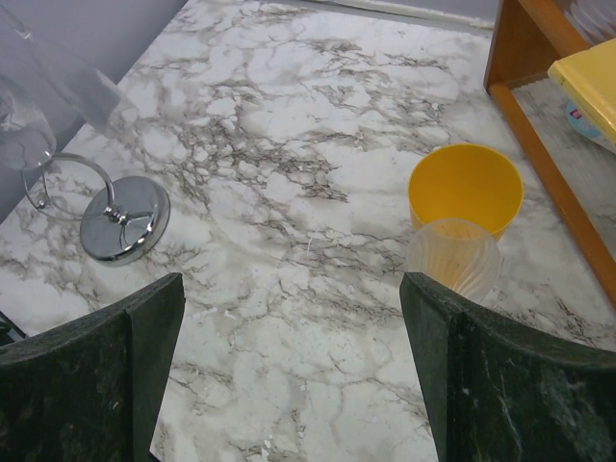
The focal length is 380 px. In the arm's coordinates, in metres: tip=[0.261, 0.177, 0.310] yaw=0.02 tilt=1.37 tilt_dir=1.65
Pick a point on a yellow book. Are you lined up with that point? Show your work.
Yellow book: pixel (587, 72)
Where the gripper would land if it went straight down: (372, 371)
Error right in the picture ≈ 0.201 m
Error up in the picture ≈ 0.187 m
Picture right, in the arm's axes = (cos(yaw), sin(yaw)) = (cos(0.02), sin(0.02)) = (1.000, 0.020)
Picture up, in the arm's axes = (-sin(yaw), cos(yaw)) = (-0.020, 1.000)
Move = error right × picture right + error up × picture up = 0.201 × (1.000, 0.020) + 0.187 × (-0.020, 1.000) = (0.197, 0.191) m
Target = tip + move = (0.261, 0.177) + (0.197, 0.191) = (0.458, 0.368) m
Distance to move = √(0.197² + 0.191²) = 0.274 m
Lined up (within 0.02 m)? 0.274 ≥ 0.02, so no
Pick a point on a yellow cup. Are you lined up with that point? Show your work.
Yellow cup: pixel (467, 182)
Where the gripper would land if it went straight down: (372, 371)
Error right in the picture ≈ 0.106 m
Error up in the picture ≈ 0.129 m
Picture right, in the arm's axes = (cos(yaw), sin(yaw)) = (cos(0.02), sin(0.02)) = (1.000, 0.020)
Picture up, in the arm's axes = (-sin(yaw), cos(yaw)) = (-0.020, 1.000)
Move = error right × picture right + error up × picture up = 0.106 × (1.000, 0.020) + 0.129 × (-0.020, 1.000) = (0.103, 0.131) m
Target = tip + move = (0.261, 0.177) + (0.103, 0.131) = (0.364, 0.308) m
Distance to move = √(0.103² + 0.131²) = 0.167 m
Lined up (within 0.02 m)? 0.167 ≥ 0.02, so no
